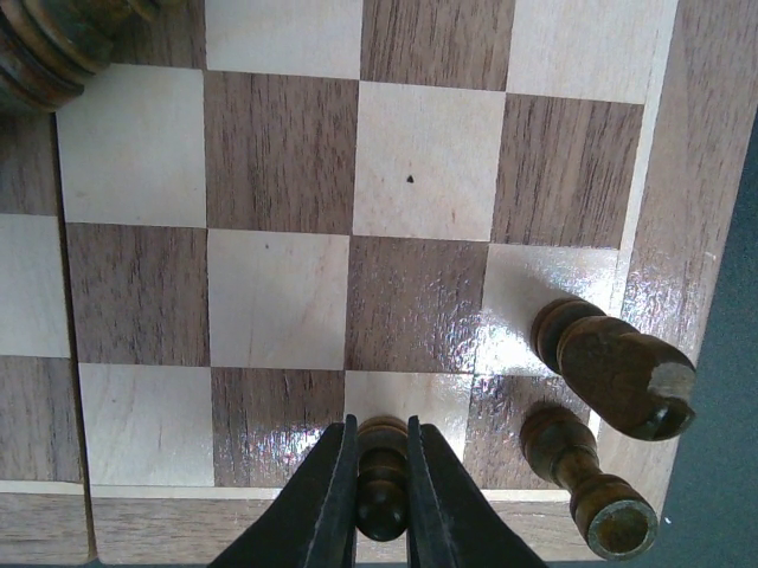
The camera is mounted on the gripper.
Ranking the checkered wooden board and the small dark brown wooden chessman @ (633,378) by depth, the farther comes out as the checkered wooden board.
